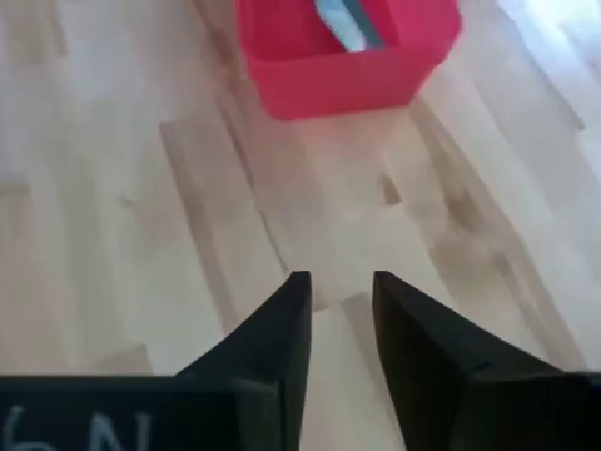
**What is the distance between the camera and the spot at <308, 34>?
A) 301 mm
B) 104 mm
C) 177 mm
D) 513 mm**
A

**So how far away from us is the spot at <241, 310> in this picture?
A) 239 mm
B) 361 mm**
A

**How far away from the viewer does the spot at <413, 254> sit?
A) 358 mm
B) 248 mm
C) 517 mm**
B

